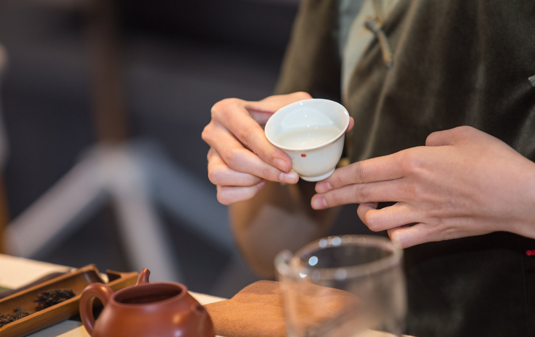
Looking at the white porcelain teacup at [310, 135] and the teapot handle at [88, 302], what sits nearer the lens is the teapot handle.
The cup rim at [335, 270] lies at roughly 335 mm from the camera.
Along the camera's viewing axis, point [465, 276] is 579 mm out.
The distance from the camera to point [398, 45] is 604 mm.
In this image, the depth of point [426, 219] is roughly 477 mm.
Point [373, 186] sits 498 mm from the camera.
